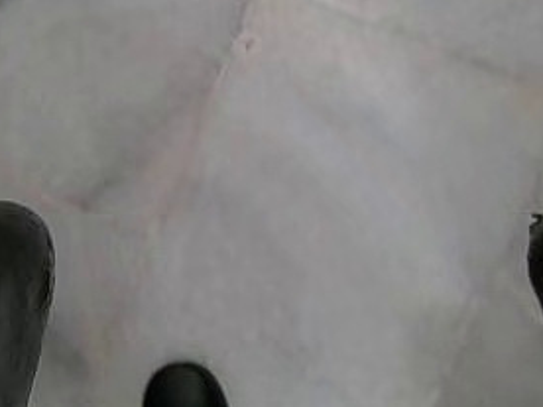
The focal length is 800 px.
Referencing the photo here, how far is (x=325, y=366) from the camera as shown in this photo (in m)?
0.64

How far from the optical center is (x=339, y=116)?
0.65 m

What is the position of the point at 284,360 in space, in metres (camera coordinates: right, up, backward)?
(0.008, -0.123, -0.636)

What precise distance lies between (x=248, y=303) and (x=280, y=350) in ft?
0.14

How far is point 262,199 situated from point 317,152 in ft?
0.19

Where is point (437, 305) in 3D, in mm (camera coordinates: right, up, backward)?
(125, -78, -639)

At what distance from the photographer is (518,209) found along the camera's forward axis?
0.65 metres

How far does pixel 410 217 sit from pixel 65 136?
28.5 centimetres

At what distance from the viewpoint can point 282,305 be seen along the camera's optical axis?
2.093 ft

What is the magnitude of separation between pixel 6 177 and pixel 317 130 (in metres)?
0.26

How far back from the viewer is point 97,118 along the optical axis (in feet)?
2.12

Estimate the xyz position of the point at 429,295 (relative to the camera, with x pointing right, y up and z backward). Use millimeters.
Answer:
(120, -71, -639)

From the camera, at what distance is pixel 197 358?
637 millimetres

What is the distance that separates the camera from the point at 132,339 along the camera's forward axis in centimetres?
63.6

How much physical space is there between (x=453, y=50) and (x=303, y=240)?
19.3cm

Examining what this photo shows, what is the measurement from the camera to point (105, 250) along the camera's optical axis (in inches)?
25.19

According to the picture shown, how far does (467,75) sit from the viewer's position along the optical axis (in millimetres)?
651

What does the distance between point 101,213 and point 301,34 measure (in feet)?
0.72
